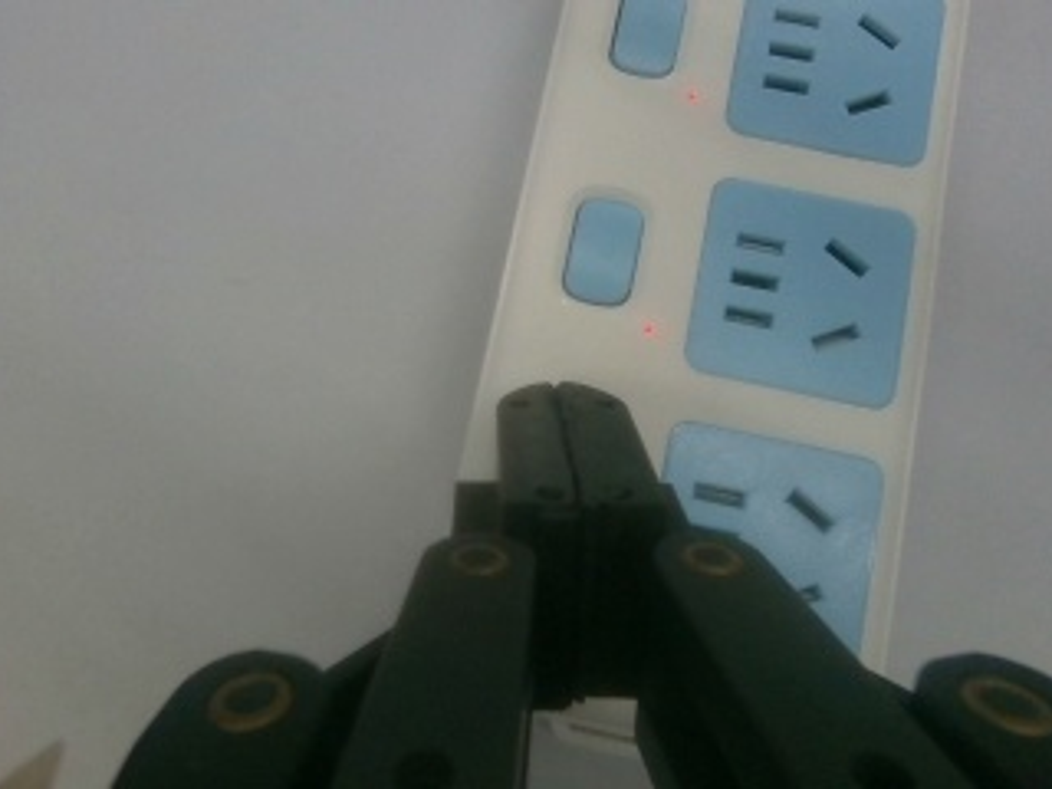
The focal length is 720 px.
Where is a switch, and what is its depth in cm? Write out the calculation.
Position in the image: (603, 251)
Edge pixels: (592, 304), (613, 198)
Size in the image = sqrt((613 - 592)^2 + (304 - 198)^2) = 108 px
Physical size: about 1.9 cm
Depth = focal length * physical size / size in the image = 720 * 1.9 / 108 = 12.7 cm
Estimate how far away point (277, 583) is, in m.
0.141
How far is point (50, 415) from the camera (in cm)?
14.7
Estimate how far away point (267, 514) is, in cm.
14.3
